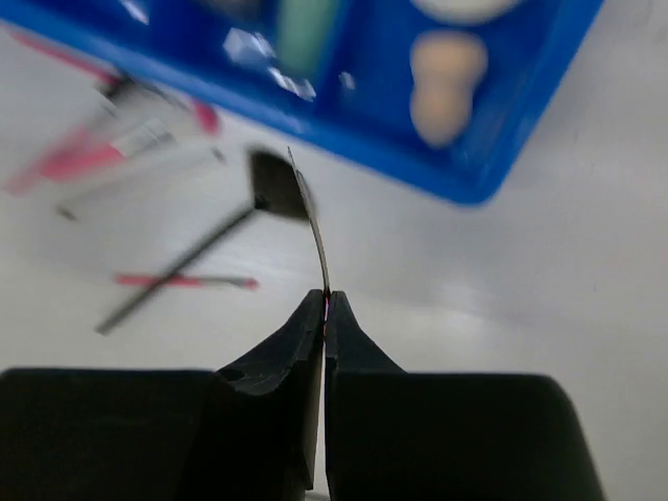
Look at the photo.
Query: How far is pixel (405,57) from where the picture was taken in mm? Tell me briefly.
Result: The camera's distance to pixel (405,57) comes out to 231 mm.
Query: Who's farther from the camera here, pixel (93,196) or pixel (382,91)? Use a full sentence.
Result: Of the pair pixel (93,196) and pixel (382,91), the one farther out is pixel (93,196).
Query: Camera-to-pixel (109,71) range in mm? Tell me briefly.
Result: Pixel (109,71) has a depth from the camera of 248 mm.
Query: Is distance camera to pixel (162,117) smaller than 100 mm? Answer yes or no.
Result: No.
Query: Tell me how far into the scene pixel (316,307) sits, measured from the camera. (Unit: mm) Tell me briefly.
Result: The camera's distance to pixel (316,307) comes out to 121 mm.
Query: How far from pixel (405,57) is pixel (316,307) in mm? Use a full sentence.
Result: The direct distance between pixel (316,307) and pixel (405,57) works out to 172 mm.
